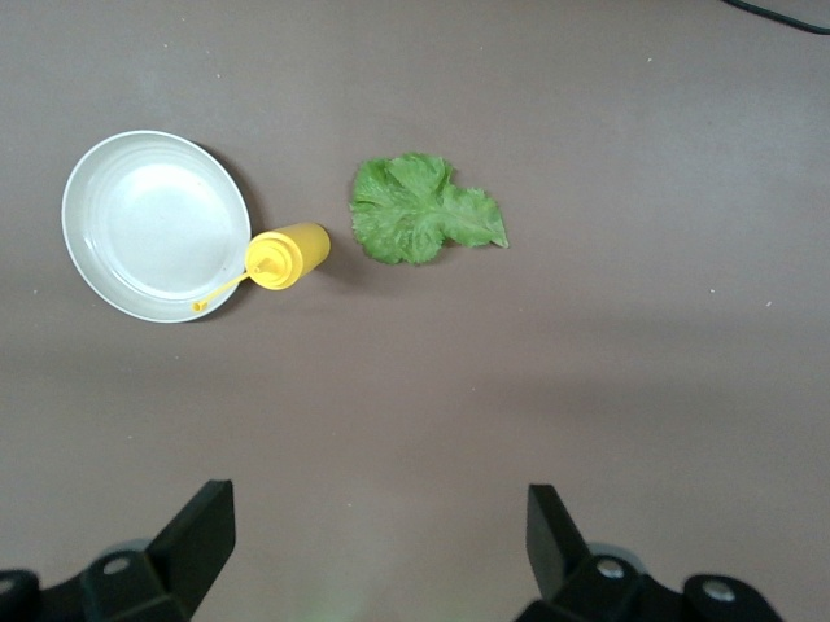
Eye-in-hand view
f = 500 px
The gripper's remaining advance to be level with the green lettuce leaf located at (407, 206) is 37 cm.
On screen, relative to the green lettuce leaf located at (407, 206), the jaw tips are lower.
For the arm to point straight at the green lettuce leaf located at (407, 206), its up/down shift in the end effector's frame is 13 cm up.
